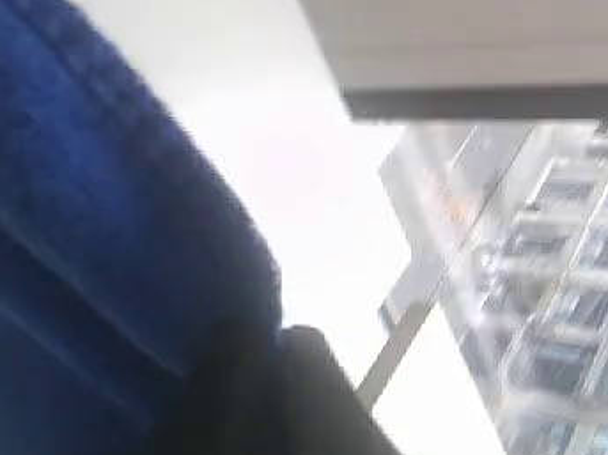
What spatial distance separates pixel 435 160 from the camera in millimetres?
2898

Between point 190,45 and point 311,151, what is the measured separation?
144 mm

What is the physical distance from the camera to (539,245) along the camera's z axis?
345.3 cm

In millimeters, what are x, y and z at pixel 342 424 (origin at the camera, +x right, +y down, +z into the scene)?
(4, 20, 91)

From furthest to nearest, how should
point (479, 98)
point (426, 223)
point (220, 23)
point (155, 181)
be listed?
point (426, 223), point (479, 98), point (220, 23), point (155, 181)

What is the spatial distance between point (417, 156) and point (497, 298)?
787 millimetres

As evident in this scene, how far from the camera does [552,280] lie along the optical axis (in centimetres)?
338.6

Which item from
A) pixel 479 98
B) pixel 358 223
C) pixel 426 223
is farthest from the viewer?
pixel 426 223

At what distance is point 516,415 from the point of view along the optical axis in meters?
3.249

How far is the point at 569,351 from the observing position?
3.277 metres

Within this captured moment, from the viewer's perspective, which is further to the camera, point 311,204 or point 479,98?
point 479,98

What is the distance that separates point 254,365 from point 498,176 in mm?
3251

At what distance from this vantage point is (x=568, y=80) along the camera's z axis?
1.120 m

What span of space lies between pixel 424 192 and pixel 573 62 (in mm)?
1779

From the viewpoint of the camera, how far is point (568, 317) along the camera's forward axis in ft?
10.913

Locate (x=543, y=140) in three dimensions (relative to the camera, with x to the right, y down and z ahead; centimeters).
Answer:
(94.4, -34.6, 349.3)

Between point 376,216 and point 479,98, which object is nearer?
point 376,216

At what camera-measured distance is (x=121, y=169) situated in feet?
0.387

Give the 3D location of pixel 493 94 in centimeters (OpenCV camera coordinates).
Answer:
(25.9, -18.2, 119.9)

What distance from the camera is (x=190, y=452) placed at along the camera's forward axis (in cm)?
8.4

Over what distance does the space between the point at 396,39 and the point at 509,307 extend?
2.380m
